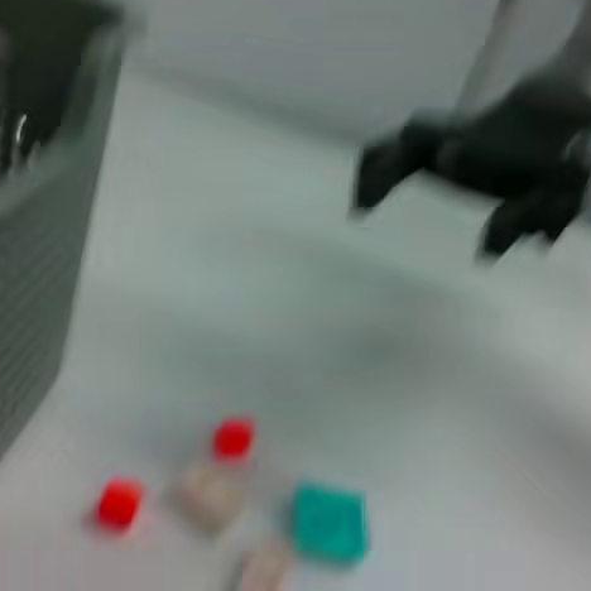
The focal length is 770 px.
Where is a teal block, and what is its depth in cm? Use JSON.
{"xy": [331, 528], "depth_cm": 34.7}
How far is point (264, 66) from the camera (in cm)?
82.7
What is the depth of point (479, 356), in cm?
52.5
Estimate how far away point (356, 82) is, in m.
0.815
